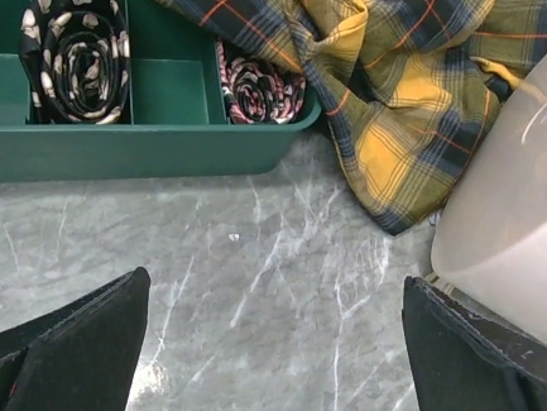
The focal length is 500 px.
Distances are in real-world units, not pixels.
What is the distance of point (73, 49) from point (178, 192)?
12.3 centimetres

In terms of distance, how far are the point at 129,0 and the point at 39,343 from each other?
1.046ft

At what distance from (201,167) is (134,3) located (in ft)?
0.41

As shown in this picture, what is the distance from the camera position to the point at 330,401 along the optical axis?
33.8 cm

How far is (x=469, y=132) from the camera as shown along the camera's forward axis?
38.7 cm

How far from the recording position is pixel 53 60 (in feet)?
1.10

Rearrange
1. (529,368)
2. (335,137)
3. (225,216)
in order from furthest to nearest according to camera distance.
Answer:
(225,216), (335,137), (529,368)

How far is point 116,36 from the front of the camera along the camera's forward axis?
343mm

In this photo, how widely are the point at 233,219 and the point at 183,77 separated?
12.9 centimetres

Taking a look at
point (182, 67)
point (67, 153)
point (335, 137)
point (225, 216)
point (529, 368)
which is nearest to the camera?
point (529, 368)

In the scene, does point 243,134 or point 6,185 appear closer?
point 243,134

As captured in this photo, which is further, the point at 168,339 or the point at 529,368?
the point at 168,339

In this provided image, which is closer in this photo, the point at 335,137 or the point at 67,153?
the point at 67,153

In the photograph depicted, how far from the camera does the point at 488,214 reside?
301 mm

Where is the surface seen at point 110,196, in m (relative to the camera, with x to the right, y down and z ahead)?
(-0.118, -0.006, 0.364)

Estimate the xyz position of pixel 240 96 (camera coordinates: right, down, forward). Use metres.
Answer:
(-0.024, -0.081, 0.376)

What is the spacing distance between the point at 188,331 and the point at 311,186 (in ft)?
0.49

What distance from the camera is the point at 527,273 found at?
9.80 inches

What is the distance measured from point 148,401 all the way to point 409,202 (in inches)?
9.31

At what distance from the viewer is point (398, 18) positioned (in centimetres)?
34.4

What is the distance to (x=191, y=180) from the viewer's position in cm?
38.3

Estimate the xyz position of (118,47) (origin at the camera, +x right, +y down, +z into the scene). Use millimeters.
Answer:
(-104, -106, 340)

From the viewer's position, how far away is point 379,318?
37.2 cm
